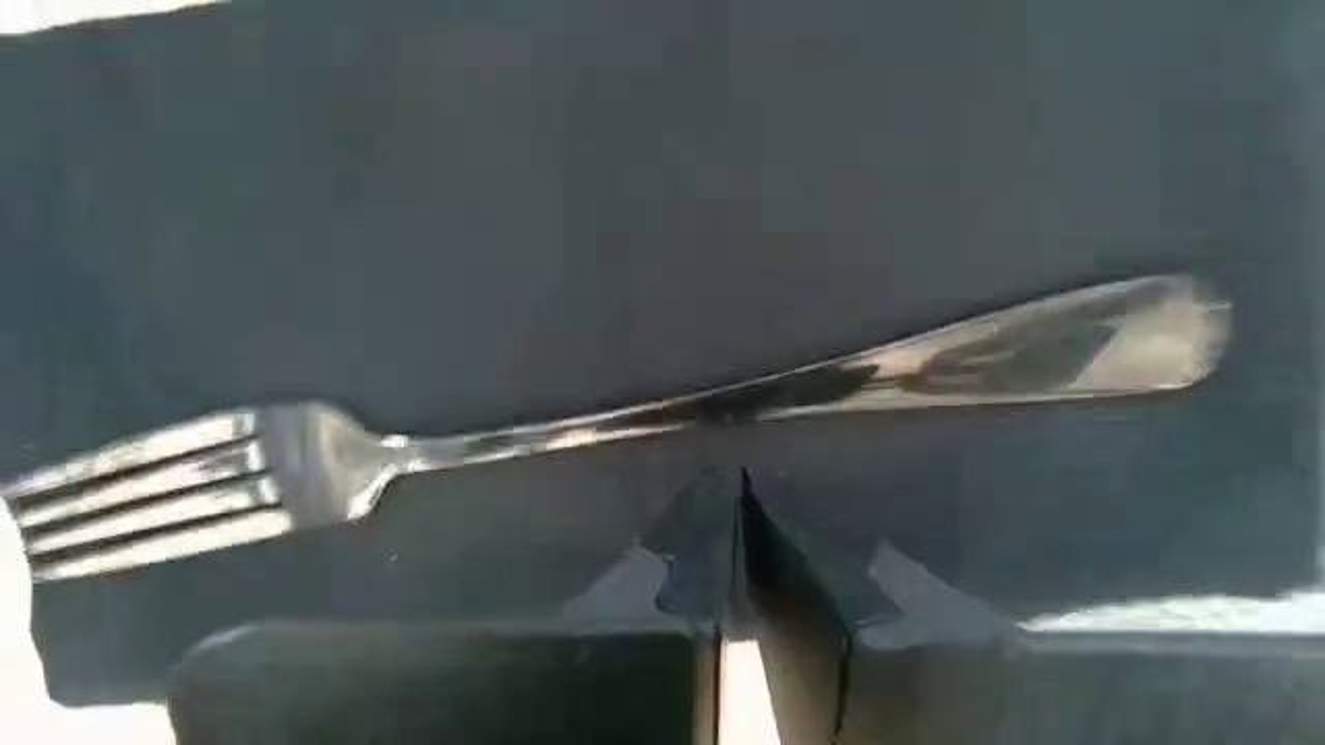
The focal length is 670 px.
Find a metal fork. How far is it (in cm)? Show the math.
Position in the image: (684, 414)
Opposite edges: (20, 517), (1230, 309)
Apparent size = √((1230 - 20)² + (517 - 309)²) = 1228 px
Actual size ≈ 22.0 cm
Distance = focal length × actual size / apparent size = 670 × 22.0 / 1228 = 12.0 cm
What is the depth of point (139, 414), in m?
0.125
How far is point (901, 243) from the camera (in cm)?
10.5
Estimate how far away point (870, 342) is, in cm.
10.7
